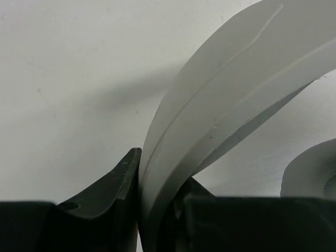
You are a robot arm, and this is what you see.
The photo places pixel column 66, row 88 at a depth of 32.0 cm.
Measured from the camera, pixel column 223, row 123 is 7.3 cm away.
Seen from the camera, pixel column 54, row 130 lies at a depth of 33.2 cm.
